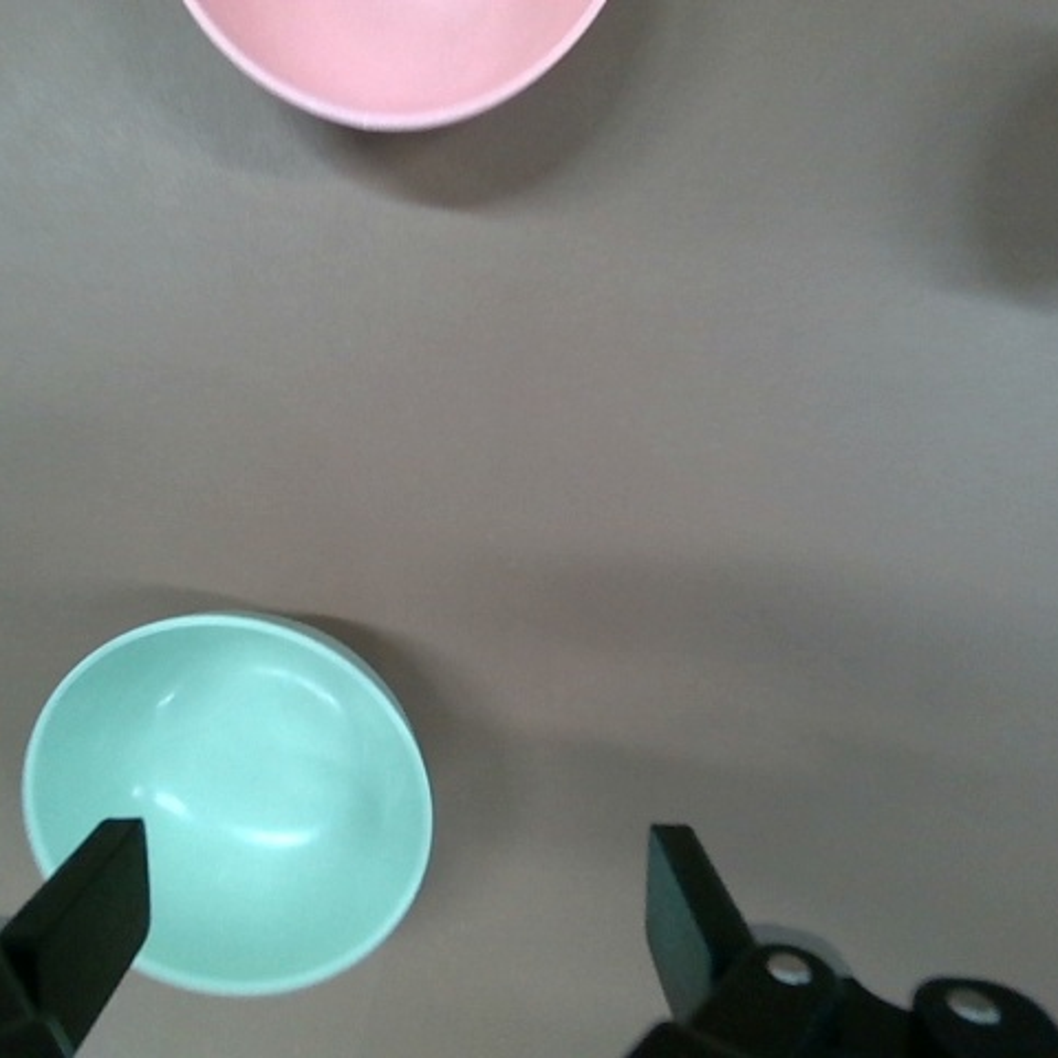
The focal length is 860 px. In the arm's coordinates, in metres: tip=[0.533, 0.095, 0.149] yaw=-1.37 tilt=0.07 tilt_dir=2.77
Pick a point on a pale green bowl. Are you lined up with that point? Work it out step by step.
Pale green bowl: pixel (243, 732)
Spot straight below the gripper: (443, 620)
Error right in the picture ≈ -0.077 m
Error up in the picture ≈ -0.043 m
Picture right, in the arm's axes = (cos(yaw), sin(yaw)) = (cos(-1.37), sin(-1.37)) = (0.199, -0.980)
Picture up, in the arm's axes = (-sin(yaw), cos(yaw)) = (0.980, 0.199)
Move = error right * picture right + error up * picture up = -0.077 * (0.199, -0.980) + (-0.043) * (0.980, 0.199) = (-0.057, 0.067) m
Goal = tip + move = (0.533, 0.095) + (-0.057, 0.067) = (0.476, 0.162) m
Distance to move = sqrt((-0.057)^2 + 0.067^2) = 0.088 m
Lined up (within 0.02 m)? 0.088 >= 0.02, so no
